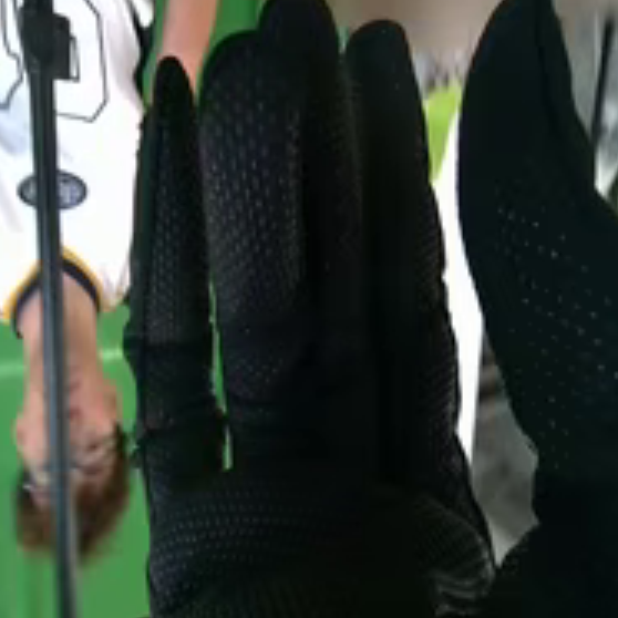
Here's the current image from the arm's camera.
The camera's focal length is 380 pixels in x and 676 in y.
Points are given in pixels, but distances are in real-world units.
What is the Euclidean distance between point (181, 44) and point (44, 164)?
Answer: 35.3 centimeters
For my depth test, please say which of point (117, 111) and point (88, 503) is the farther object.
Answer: Point (88, 503)
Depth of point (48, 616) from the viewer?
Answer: 109.6 centimeters
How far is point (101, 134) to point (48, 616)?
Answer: 91.8 centimeters
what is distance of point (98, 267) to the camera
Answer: 69.6 centimeters
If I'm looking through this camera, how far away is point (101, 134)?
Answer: 62.6 centimeters
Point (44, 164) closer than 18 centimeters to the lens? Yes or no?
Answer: No
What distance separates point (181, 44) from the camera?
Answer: 62.9 centimeters
